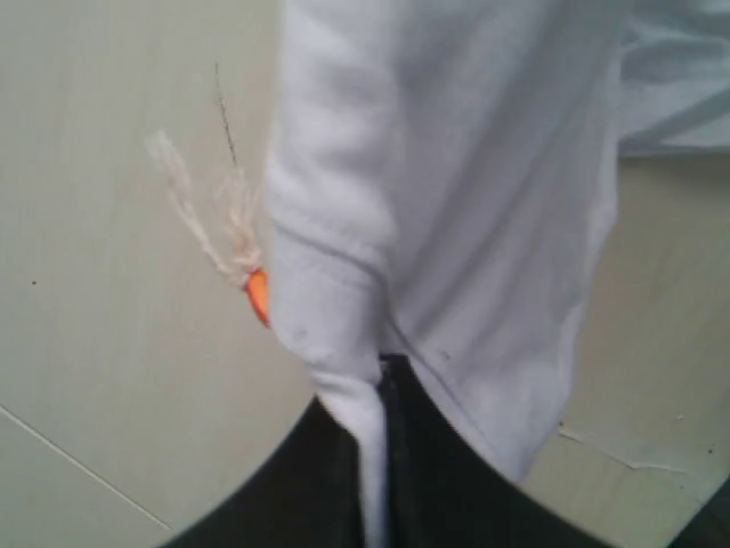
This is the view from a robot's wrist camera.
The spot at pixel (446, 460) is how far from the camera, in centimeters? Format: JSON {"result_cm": 8}
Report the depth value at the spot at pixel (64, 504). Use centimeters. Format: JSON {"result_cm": 57}
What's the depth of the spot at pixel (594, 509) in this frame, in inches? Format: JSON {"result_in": 13}
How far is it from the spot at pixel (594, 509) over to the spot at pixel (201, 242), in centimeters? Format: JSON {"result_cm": 30}
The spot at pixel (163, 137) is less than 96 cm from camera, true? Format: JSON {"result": true}
